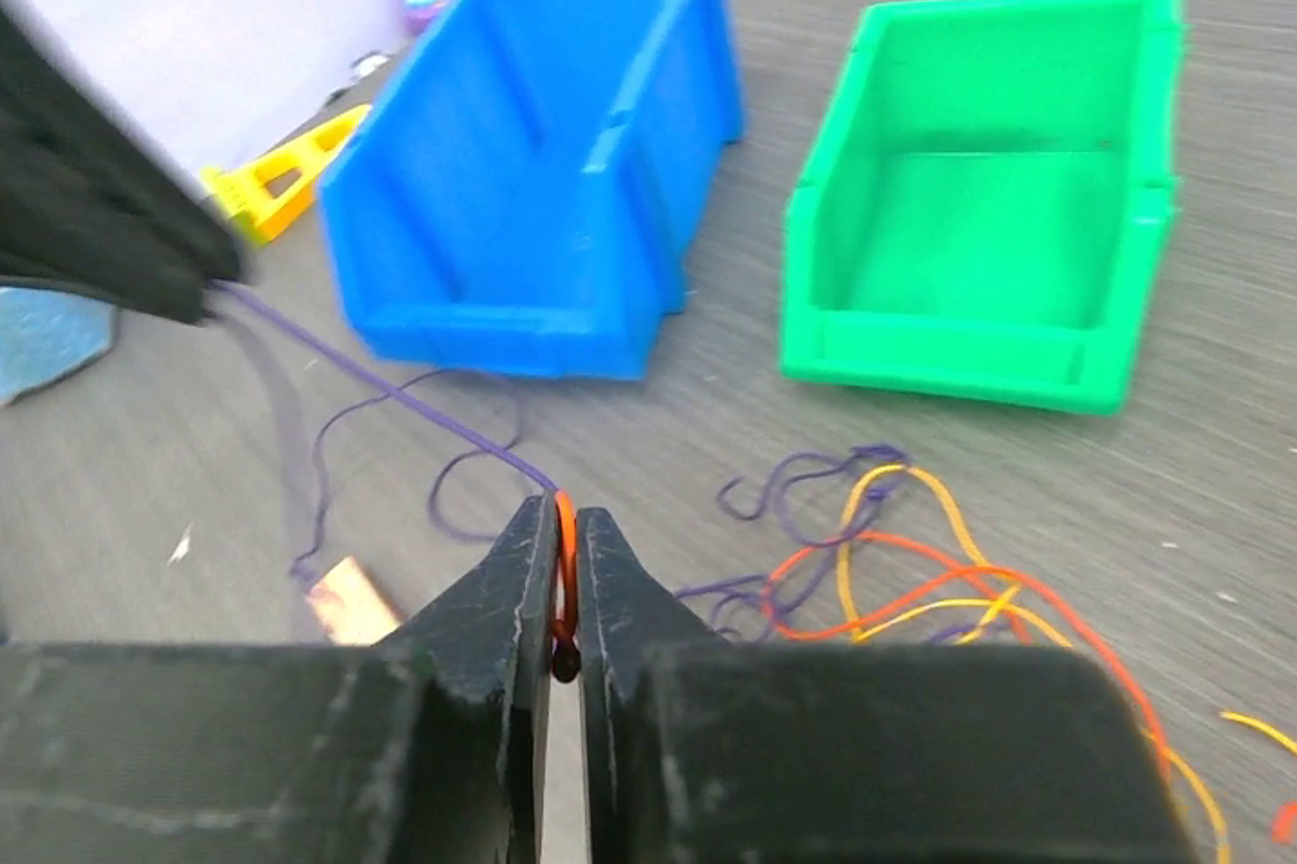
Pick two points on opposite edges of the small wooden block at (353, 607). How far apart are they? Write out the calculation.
True span: about 2.8 cm
Endpoints: (325, 630), (376, 589)
Apparent span = sqrt((376 - 325)^2 + (630 - 589)^2) = 65 px
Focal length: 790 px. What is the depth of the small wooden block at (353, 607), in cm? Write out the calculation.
Distance from the camera = focal length * true span / apparent span = 790 * 2.8 / 65 = 34.0 cm
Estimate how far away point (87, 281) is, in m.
0.14
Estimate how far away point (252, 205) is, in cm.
56.5
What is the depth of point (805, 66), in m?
0.48
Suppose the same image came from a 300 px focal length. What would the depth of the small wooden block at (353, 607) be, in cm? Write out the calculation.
Distance from the camera = focal length * true span / apparent span = 300 * 2.8 / 65 = 12.9 cm
